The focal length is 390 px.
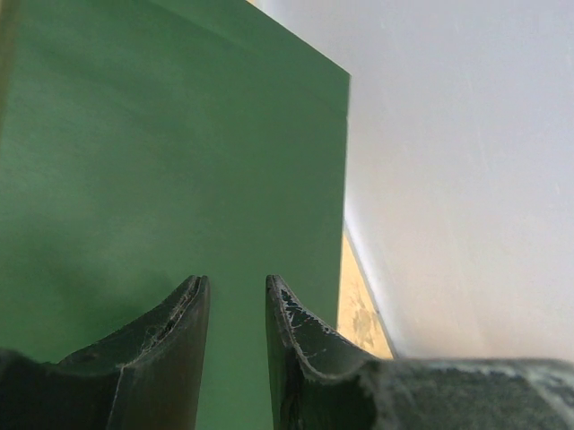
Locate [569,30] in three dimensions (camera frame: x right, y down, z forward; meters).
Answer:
(0.193, -0.127, 0.281)

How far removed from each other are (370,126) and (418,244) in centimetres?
14.7

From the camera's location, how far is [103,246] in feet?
0.560

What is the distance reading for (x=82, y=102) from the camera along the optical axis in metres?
0.165

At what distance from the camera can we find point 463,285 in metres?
0.447

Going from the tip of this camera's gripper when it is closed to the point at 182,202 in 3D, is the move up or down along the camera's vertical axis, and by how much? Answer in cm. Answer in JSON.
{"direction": "up", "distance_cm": 3.2}

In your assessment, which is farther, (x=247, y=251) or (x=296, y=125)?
(x=296, y=125)

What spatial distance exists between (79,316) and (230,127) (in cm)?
13.0

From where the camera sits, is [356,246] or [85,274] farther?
[356,246]

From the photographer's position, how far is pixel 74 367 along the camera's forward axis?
0.061 m

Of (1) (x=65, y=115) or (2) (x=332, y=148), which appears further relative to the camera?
(2) (x=332, y=148)

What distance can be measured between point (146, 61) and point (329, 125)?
15.2 centimetres

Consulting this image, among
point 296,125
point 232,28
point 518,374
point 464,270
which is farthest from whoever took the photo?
point 464,270

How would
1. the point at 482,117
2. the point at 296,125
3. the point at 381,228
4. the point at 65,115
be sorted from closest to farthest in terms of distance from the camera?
the point at 65,115 < the point at 296,125 < the point at 482,117 < the point at 381,228

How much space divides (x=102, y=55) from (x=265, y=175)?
0.378 ft

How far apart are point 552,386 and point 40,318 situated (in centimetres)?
17.2

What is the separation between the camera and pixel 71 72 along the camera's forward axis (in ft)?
0.533

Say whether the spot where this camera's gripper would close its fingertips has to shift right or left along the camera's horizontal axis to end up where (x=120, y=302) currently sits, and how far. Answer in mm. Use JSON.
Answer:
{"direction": "left", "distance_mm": 59}

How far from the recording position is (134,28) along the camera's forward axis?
0.610 feet

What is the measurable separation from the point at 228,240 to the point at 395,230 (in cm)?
28.2

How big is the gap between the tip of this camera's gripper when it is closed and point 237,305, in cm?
9.1

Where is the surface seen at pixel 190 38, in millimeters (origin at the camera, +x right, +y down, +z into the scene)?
(-54, -98, 210)

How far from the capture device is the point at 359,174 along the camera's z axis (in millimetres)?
446

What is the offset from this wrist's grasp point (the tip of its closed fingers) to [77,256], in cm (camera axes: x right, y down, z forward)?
(-7.2, -0.7, 1.5)

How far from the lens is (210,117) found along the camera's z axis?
0.216 m

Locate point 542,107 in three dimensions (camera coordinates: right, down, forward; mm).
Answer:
(196, -83, 314)

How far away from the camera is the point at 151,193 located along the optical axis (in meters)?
0.189
